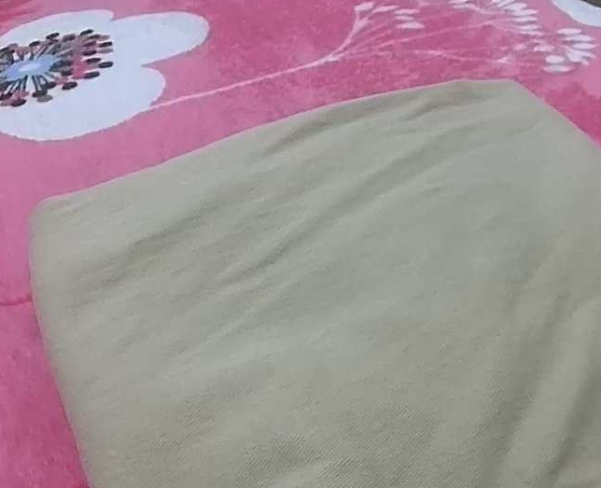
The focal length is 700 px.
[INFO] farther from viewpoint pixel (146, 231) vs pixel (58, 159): pixel (58, 159)
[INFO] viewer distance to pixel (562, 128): 11.3 inches
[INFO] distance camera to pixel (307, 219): 9.0 inches
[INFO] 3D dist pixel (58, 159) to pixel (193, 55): 5.4 inches
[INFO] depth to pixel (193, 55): 17.5 inches
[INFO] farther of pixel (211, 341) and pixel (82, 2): pixel (82, 2)
